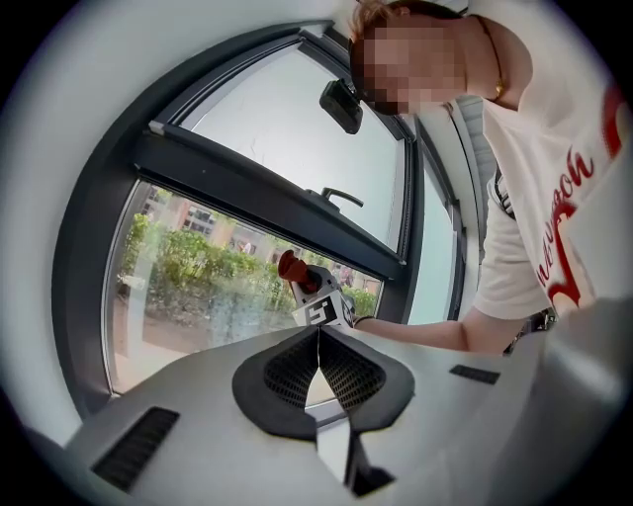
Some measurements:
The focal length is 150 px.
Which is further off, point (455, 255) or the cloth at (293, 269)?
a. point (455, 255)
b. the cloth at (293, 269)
a
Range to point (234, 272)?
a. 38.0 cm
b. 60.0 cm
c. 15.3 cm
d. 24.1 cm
a
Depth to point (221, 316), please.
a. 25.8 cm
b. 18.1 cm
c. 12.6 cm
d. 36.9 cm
d
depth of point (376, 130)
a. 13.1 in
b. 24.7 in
b
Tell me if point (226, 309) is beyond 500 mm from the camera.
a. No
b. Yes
a
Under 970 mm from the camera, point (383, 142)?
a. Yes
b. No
a
